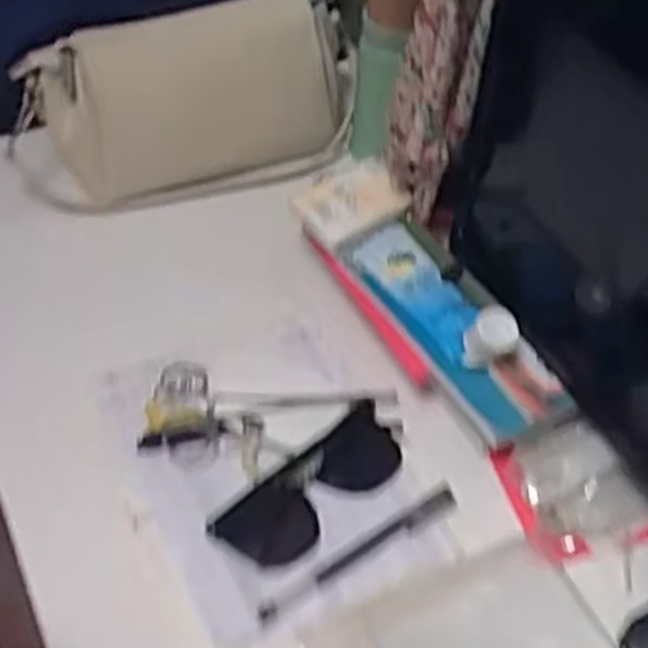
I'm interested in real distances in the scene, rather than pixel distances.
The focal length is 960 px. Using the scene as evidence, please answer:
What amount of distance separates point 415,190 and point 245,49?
18.2 cm

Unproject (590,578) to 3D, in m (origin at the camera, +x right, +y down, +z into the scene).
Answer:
(0.156, 0.148, 0.552)

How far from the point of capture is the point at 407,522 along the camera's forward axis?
564mm

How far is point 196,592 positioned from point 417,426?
17.5 cm

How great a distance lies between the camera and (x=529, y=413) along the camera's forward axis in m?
0.59

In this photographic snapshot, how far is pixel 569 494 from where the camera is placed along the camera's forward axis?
0.59 metres

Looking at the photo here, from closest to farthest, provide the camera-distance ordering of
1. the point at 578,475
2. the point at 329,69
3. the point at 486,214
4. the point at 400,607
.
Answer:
the point at 400,607 < the point at 578,475 < the point at 486,214 < the point at 329,69

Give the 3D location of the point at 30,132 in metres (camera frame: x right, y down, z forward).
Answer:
(-0.227, -0.147, 0.750)

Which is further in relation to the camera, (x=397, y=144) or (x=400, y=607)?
(x=397, y=144)

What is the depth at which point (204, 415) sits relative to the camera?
61.3 cm

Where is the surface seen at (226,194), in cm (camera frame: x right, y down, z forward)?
(-7.6, -10.0, 74.8)

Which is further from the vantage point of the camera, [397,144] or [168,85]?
[168,85]

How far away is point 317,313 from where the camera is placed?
67.3cm

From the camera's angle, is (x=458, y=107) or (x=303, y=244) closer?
(x=458, y=107)

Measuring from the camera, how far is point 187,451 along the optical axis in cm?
59.8

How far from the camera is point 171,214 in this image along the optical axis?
73.4cm

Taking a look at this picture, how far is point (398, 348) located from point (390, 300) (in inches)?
1.31

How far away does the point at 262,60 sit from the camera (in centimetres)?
73.9

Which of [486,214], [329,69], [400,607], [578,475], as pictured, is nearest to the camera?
[400,607]

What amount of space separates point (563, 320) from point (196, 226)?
28.4 centimetres

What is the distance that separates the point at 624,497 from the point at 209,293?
0.32 meters

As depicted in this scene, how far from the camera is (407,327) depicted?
2.062 ft

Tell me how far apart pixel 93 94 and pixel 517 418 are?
39.3cm
